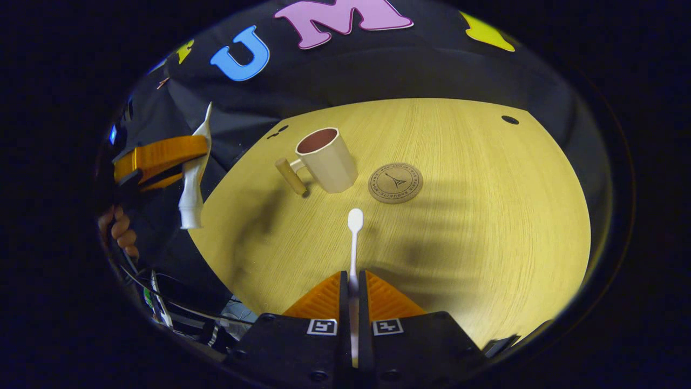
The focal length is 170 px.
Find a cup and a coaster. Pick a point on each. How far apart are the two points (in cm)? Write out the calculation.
Cup: at (325, 157), depth ≈ 25.1 cm
Coaster: at (397, 177), depth ≈ 27.8 cm
Difference in the image plane ≈ 12.0 cm
Depth difference = 27.8 - 25.1 = 2.7 cm
Distance = √(difference in the image plane² + depth difference²) = √(12.0² + 2.7²) = 12.3 cm
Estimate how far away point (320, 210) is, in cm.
29.6
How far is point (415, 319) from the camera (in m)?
0.062
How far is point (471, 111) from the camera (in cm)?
33.3
